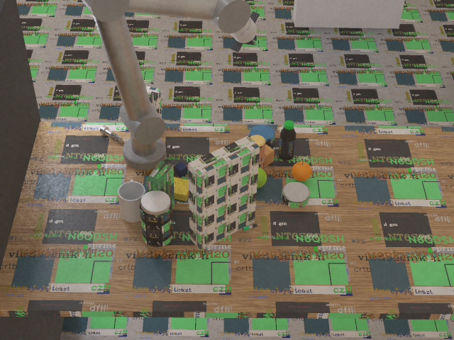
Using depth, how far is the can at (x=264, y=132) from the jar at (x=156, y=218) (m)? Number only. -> 0.57
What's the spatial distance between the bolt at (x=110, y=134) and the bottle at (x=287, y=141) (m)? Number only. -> 0.58
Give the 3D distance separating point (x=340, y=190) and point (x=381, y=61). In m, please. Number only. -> 2.11
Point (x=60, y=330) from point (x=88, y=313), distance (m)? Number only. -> 0.99
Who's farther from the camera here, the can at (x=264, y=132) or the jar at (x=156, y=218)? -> can
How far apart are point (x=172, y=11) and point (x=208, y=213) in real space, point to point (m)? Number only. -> 0.56
